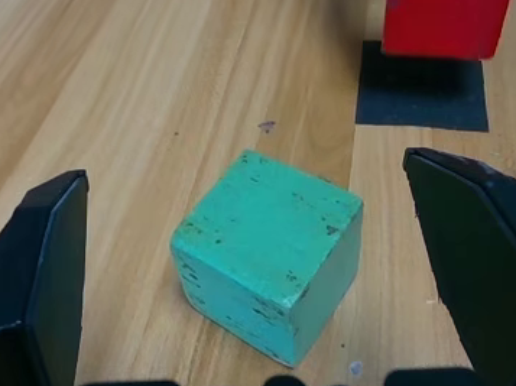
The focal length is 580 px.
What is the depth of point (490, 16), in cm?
20.6
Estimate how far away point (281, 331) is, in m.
0.16
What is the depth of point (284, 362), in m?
0.17
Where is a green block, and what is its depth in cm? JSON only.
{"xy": [266, 250], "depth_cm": 16.0}
